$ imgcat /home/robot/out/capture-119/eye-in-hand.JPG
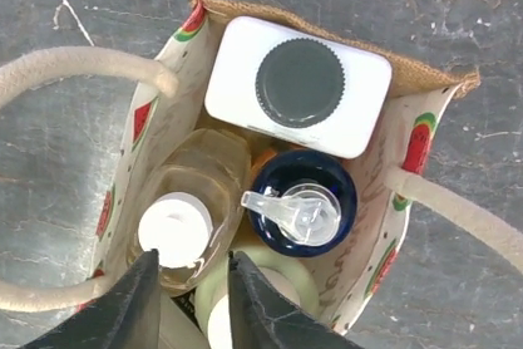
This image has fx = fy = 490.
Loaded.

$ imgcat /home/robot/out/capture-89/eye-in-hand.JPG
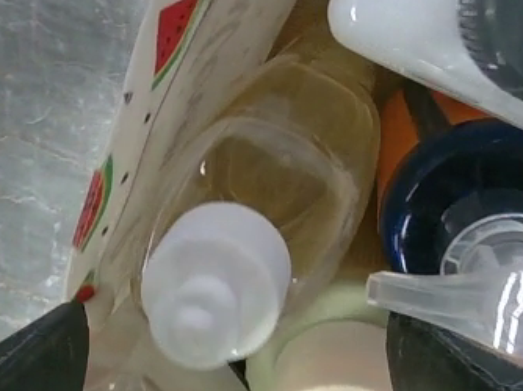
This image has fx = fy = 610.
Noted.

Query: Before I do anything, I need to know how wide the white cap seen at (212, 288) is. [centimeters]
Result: ~3.0 centimeters
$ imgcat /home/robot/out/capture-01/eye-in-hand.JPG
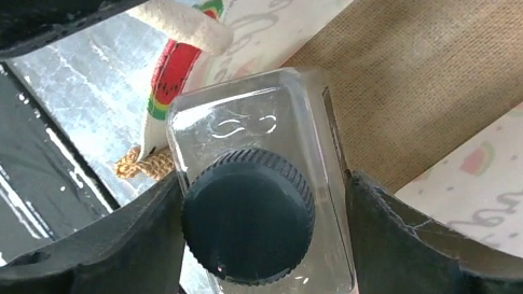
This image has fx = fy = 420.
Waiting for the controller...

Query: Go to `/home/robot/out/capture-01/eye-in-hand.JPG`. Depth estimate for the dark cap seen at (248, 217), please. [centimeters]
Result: ~10.9 centimeters
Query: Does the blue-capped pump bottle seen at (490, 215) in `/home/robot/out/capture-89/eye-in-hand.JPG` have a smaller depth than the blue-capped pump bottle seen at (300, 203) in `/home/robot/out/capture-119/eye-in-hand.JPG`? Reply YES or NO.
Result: YES
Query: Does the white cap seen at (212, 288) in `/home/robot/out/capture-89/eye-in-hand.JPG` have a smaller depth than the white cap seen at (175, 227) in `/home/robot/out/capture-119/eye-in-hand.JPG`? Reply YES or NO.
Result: YES
